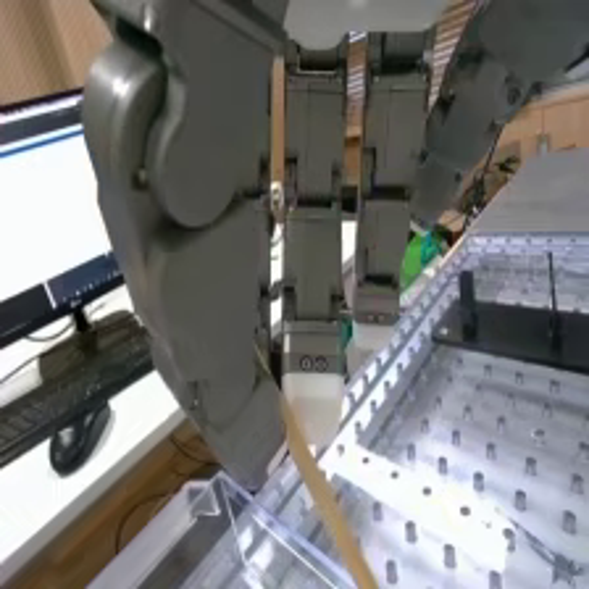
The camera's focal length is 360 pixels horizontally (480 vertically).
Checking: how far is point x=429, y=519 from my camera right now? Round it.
around 0.23 metres
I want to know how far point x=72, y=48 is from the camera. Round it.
around 2.02 metres
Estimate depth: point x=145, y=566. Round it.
around 0.18 metres
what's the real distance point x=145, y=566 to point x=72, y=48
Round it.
around 2.47 metres
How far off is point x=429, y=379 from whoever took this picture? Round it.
around 0.34 metres
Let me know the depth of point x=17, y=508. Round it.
around 0.45 metres
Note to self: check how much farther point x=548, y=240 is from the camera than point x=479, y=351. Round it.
around 0.14 metres
